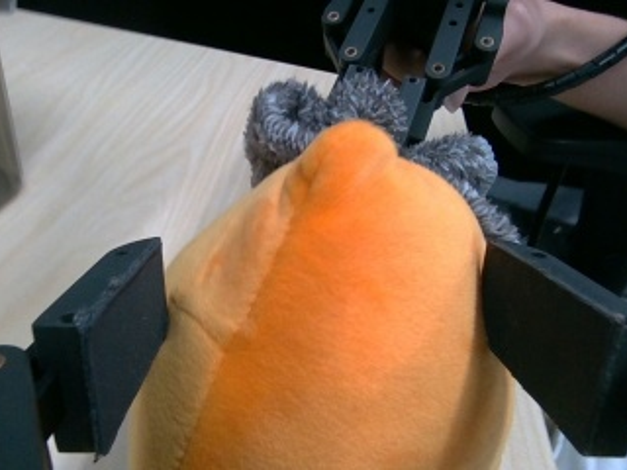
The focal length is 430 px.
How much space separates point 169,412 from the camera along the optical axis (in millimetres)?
84

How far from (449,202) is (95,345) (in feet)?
0.25

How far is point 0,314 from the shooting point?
0.20 metres

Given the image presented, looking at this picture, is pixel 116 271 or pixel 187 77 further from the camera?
pixel 187 77

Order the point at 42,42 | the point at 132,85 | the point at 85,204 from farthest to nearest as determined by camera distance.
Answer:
the point at 42,42 → the point at 132,85 → the point at 85,204

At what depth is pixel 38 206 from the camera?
252mm

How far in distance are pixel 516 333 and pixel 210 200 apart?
0.23 metres

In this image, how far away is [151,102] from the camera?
1.207ft

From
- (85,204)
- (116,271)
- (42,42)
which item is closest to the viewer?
(116,271)

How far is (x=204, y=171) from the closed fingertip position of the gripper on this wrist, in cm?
21.6

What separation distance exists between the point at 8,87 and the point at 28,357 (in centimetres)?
39.2

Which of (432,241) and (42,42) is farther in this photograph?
(42,42)

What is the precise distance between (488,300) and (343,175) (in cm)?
4.1

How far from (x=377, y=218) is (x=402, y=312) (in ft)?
0.06

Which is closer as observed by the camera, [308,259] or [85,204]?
[308,259]

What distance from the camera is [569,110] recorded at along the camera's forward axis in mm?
356

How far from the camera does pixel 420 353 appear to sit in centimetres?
8.3

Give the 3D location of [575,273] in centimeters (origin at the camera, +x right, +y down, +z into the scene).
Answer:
(4.8, 0.7, 8.1)

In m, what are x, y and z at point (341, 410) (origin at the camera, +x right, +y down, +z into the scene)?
(0.005, 0.032, 0.077)

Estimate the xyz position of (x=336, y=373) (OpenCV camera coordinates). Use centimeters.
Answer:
(0.4, 2.5, 7.8)

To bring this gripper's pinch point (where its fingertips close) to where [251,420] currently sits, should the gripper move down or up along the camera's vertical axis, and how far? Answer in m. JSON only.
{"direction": "down", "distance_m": 0.027}

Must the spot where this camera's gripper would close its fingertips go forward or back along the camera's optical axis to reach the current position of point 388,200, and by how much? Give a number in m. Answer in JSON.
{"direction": "back", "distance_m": 0.024}

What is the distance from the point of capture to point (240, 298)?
8.5cm

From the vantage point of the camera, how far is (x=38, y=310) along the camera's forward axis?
7.92 inches

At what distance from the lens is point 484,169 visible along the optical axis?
0.15 m

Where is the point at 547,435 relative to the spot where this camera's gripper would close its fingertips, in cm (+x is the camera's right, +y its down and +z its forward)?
(10.8, 8.7, 9.2)

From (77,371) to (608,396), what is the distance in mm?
79
